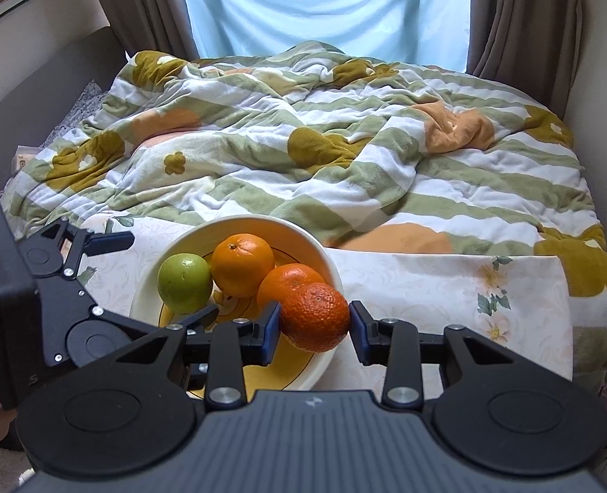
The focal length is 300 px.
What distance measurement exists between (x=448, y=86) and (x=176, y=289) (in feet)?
3.215

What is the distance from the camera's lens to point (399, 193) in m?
0.555

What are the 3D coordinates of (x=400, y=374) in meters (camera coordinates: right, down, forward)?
(0.023, 0.031, 0.067)

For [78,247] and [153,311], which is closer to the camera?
[78,247]

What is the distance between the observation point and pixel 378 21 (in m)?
1.002

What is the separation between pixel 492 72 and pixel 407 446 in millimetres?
1314

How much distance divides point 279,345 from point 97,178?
89.9 cm

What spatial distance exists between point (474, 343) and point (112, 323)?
0.183 metres

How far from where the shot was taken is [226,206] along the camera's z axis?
595 millimetres

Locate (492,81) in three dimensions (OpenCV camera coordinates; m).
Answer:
(0.752, -0.656, 0.903)

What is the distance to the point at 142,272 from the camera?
322mm

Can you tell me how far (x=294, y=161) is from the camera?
0.650m

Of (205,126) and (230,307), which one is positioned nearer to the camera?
(230,307)

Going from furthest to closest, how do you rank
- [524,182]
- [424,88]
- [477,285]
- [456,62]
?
1. [456,62]
2. [424,88]
3. [524,182]
4. [477,285]

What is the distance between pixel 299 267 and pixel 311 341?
0.120 m

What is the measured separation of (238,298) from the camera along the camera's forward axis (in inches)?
11.02

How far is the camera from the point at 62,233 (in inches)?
7.48

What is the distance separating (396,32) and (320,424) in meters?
1.413

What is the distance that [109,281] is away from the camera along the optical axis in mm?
320

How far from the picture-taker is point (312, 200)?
0.503 meters

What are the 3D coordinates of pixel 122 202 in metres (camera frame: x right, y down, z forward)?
(-0.475, -0.110, 0.686)

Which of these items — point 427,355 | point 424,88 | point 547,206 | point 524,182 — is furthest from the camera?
point 424,88

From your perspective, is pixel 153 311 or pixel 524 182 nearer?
pixel 153 311
